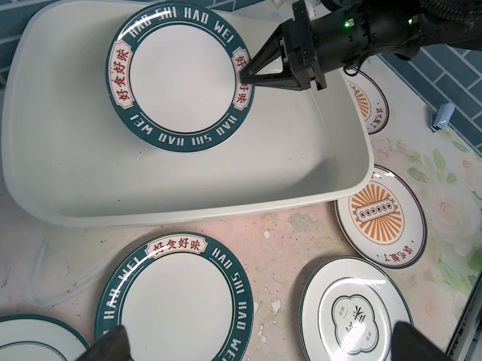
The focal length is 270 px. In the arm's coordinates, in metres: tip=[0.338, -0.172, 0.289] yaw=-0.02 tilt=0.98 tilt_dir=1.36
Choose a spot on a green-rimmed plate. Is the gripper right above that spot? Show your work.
Green-rimmed plate: at (177, 58)
Going straight down, the gripper lands at: (196, 335)
Offset right in the picture: about -0.062 m
Offset up in the picture: about 0.283 m
Picture right, in the arm's axes = (cos(yaw), sin(yaw)) = (cos(-0.02), sin(-0.02)) = (1.000, -0.020)
Picture up, in the arm's axes = (-sin(yaw), cos(yaw)) = (0.020, 1.000)
Move = offset right * picture right + offset up * picture up = -0.062 * (1.000, -0.020) + 0.283 * (0.020, 1.000) = (-0.056, 0.284) m
Target = tip + move = (0.338, -0.172) + (-0.056, 0.284) = (0.282, 0.112) m
Distance to move = sqrt((-0.056)^2 + 0.284^2) = 0.289 m
Lined up (within 0.02 m)? 0.289 >= 0.02, so no
